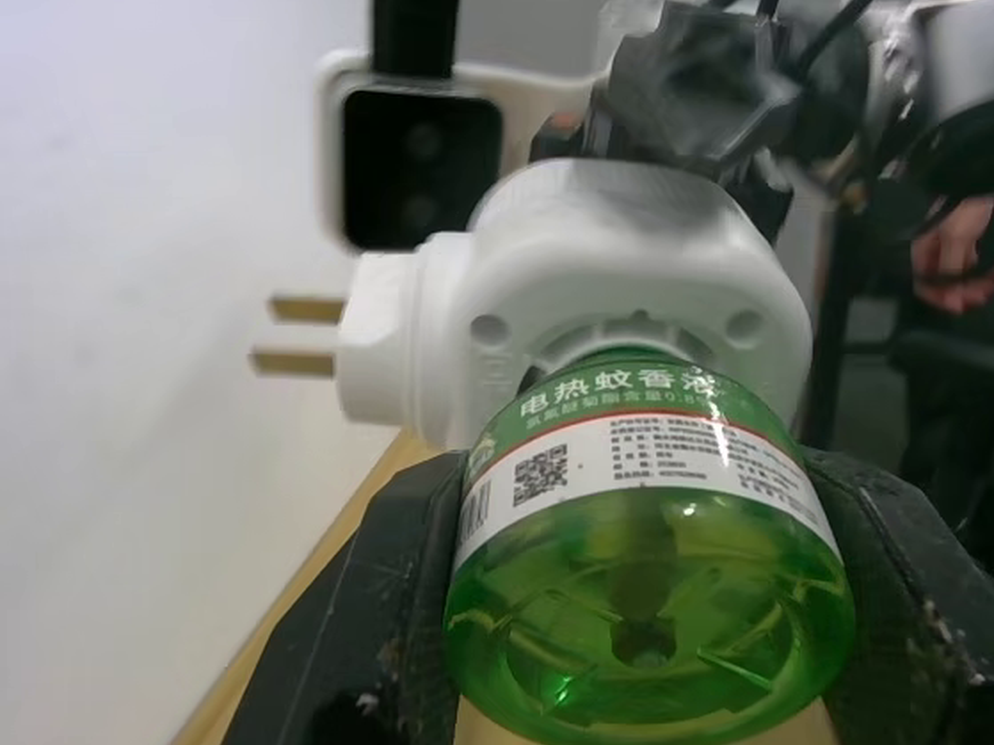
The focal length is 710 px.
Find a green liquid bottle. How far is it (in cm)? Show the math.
Location: (649, 601)
Endpoints: (457, 553), (838, 553)
Apparent span = 838 - 457 = 381 px
Physical span: about 3.7 cm
Distance from the camera = focal length * physical span / apparent span = 710 * 3.7 / 381 = 6.9 cm
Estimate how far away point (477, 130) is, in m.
0.182
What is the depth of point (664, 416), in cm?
7.2
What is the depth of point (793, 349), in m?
0.105
